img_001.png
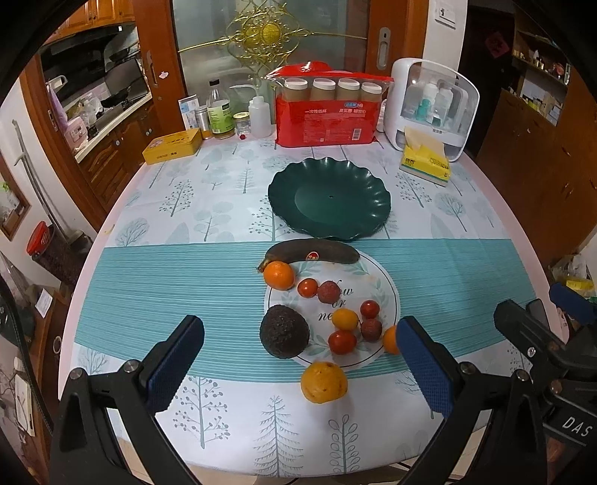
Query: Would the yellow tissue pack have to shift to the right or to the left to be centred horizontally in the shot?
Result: left
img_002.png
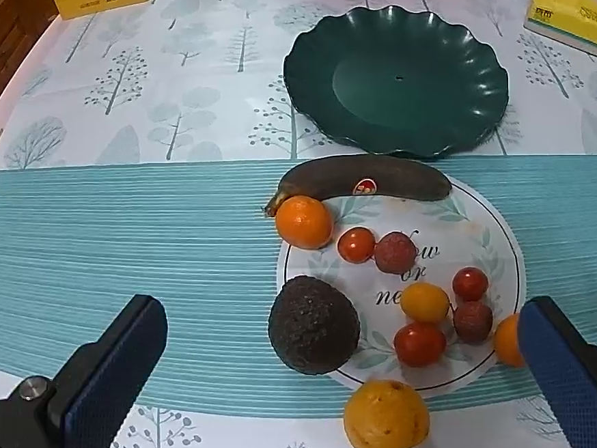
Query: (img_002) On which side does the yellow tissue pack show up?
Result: right
